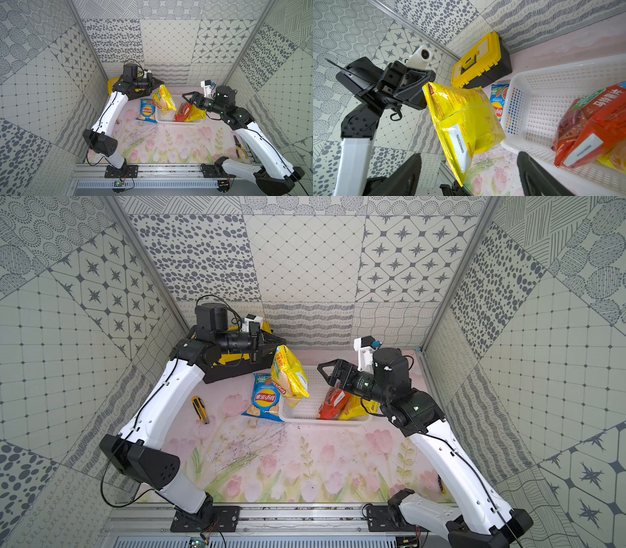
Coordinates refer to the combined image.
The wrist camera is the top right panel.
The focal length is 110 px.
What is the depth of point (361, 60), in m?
0.242
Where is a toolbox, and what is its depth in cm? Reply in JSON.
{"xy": [479, 61], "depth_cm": 53.6}
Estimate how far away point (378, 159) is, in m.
0.587
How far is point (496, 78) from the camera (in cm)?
63.0
